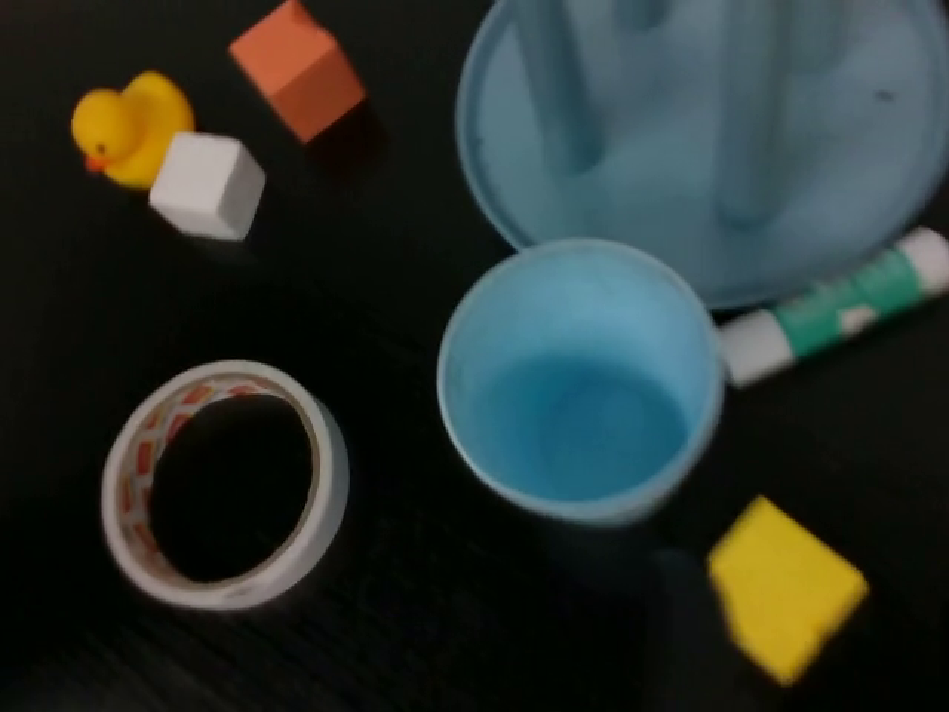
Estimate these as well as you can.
- Measure the width of the white tape roll at (209, 384) from the image. Report lengths in inches.
- 3.6 inches
- Compare the depth of the cup at (582, 384) and the yellow cube at (789, 592). Which is farther?
- I'd go with the cup.
